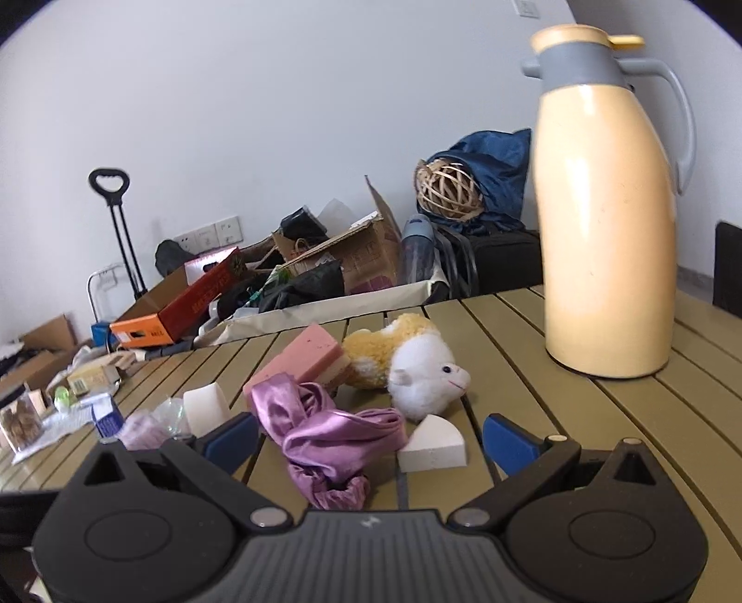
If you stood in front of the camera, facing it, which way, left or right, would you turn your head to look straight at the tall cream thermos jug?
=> left
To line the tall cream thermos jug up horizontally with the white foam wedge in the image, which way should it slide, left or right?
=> left
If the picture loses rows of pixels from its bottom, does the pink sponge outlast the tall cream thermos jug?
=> no
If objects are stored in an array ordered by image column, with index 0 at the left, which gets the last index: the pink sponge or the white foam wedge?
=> the white foam wedge
